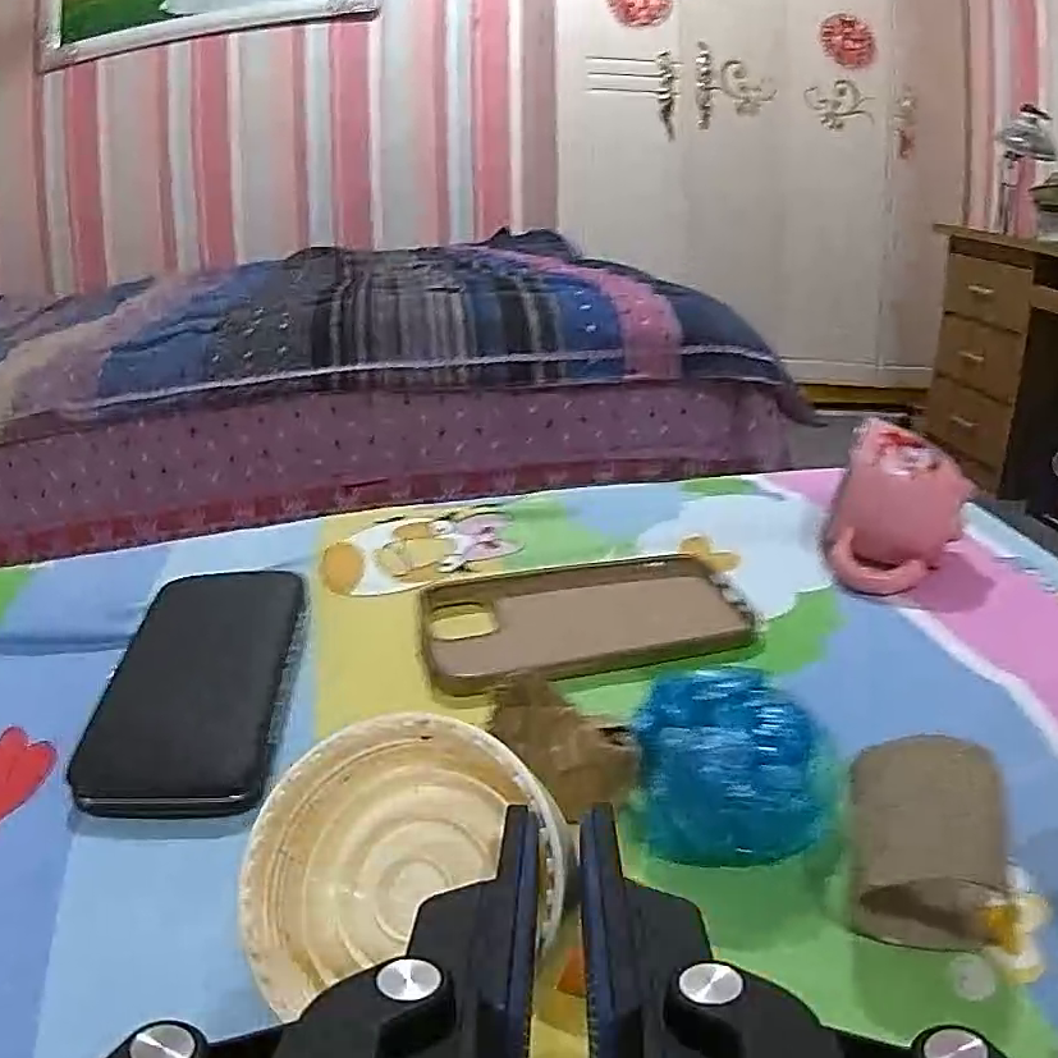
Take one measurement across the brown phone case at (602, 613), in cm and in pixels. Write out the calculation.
Physical size ≈ 15.4 cm
Endpoints: (423, 643), (734, 592)
Size in the image = √((734 − 423)² + (643 − 592)²) = 315 px
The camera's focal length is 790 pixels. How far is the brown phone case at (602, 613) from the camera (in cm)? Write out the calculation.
Depth = focal length × physical size / size in the image = 790 × 15.4 / 315 = 38.6 cm
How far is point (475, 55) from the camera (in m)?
2.362
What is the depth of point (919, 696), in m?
0.320
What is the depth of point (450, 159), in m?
2.563
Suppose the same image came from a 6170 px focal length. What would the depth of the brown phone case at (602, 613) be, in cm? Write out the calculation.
Depth = focal length × physical size / size in the image = 6170 × 15.4 / 315 = 301.6 cm
